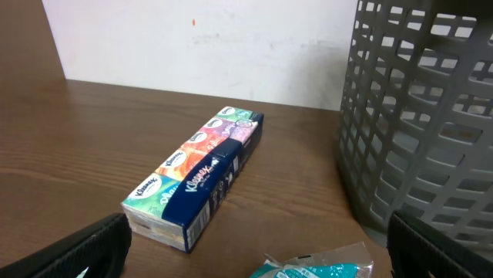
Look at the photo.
Question: Which half, bottom or top, does the tissue box seen at x=172, y=204 occupy after the frame is given a three-quarter turn clockwise?
Answer: bottom

Question: Which side of the frame, left or right, holds the pale green packet seen at x=324, y=265?
Answer: right

Question: In the picture, is moving to the pale green packet seen at x=324, y=265 from the centre a move away from or towards the left edge?
Answer: away from

